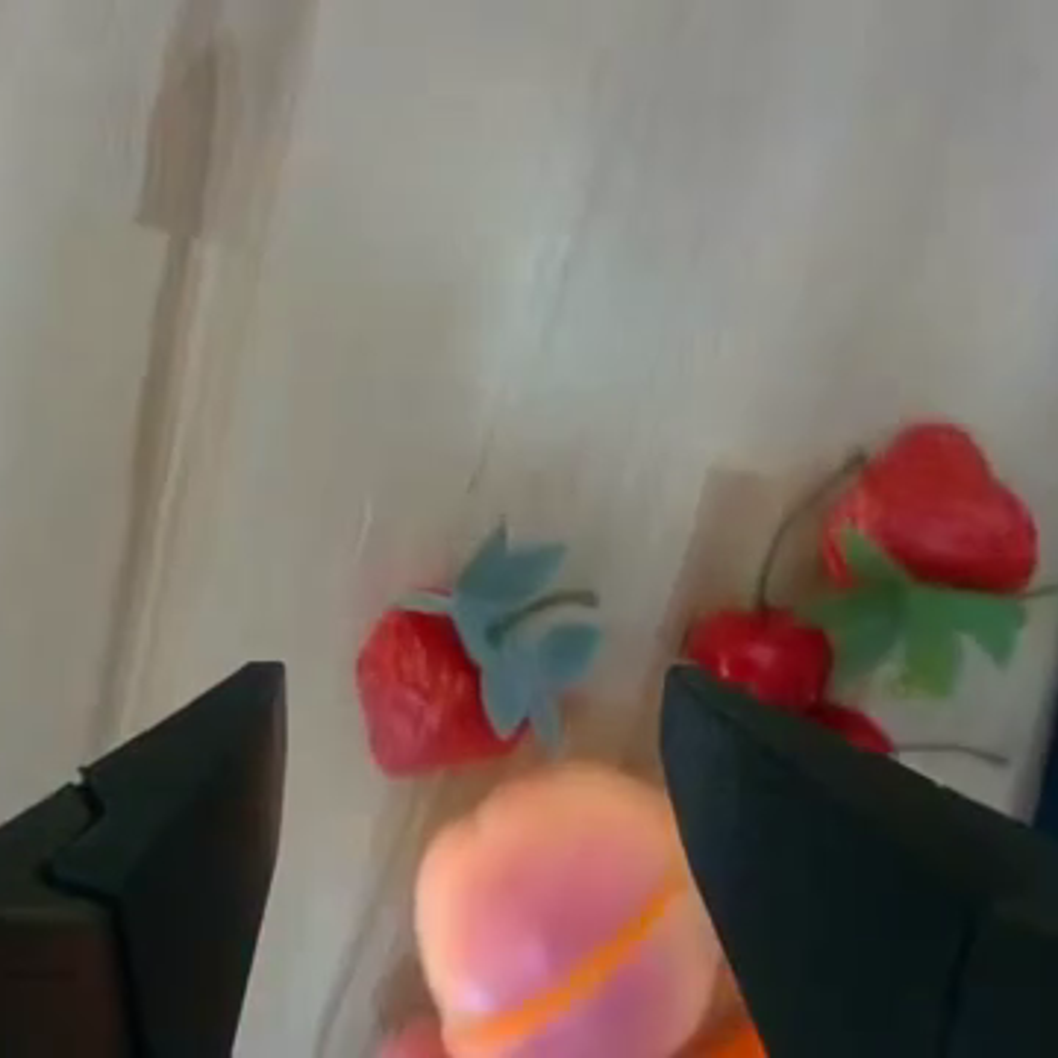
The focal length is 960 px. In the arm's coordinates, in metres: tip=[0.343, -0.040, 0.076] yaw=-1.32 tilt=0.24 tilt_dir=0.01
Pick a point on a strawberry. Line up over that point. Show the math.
Strawberry: at (462, 674)
Spot straight below the gripper: (422, 592)
Gap right in the picture: about 0.006 m
Gap up in the picture: about -0.013 m
Picture right, in the arm's axes = (cos(yaw), sin(yaw)) = (cos(-1.32), sin(-1.32)) = (0.248, -0.969)
Picture up, in the arm's axes = (-sin(yaw), cos(yaw)) = (0.969, 0.248)
Move = gap right * picture right + gap up * picture up = 0.006 * (0.248, -0.969) + (-0.013) * (0.969, 0.248) = (-0.011, -0.009) m
New position = tip + move = (0.343, -0.040) + (-0.011, -0.009) = (0.332, -0.049) m
Distance to move = sqrt((-0.011)^2 + (-0.009)^2) = 0.014 m
Lined up already (within 0.02 m)? 0.014 < 0.02, so yes
